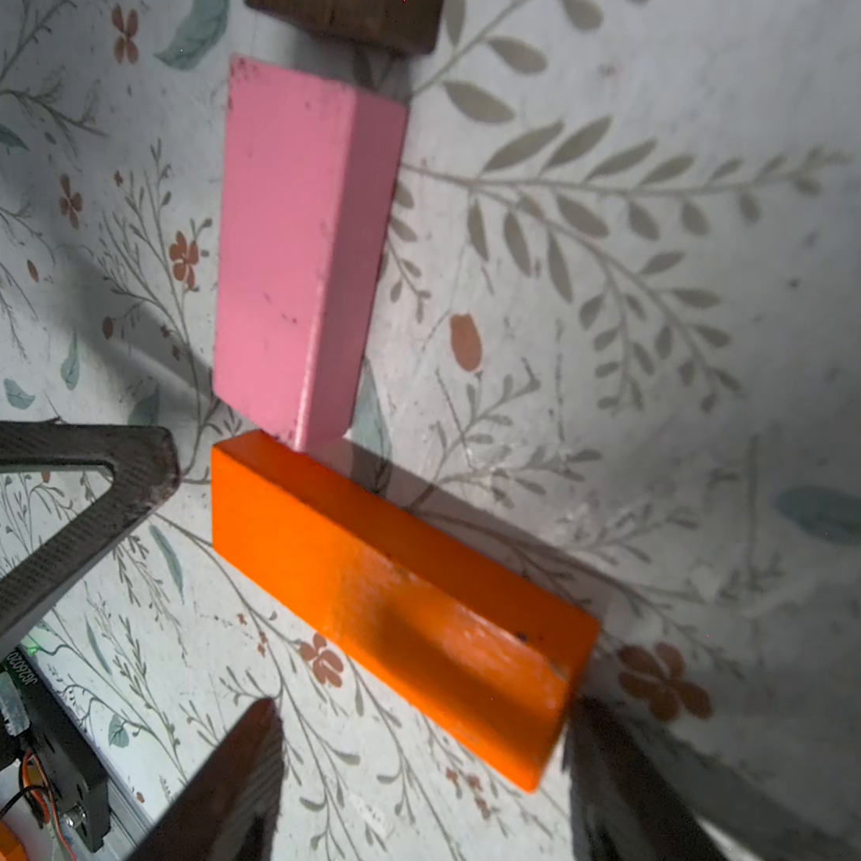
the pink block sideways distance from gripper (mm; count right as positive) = -23
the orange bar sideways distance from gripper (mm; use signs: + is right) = -7
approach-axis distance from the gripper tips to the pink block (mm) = 31
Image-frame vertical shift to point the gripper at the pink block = up
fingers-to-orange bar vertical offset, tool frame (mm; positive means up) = 20
